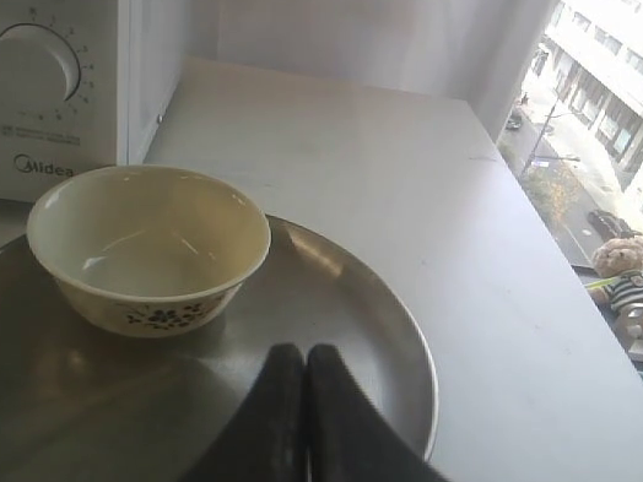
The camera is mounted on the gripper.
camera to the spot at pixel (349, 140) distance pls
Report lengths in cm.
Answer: 61.0 cm
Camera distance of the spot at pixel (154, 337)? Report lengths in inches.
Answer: 12.2 in
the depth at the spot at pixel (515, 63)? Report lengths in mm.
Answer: 743 mm
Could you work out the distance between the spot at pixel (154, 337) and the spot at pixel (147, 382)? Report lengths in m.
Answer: 0.023 m
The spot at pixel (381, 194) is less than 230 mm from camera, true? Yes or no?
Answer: no
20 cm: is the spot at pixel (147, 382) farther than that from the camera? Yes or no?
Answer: yes
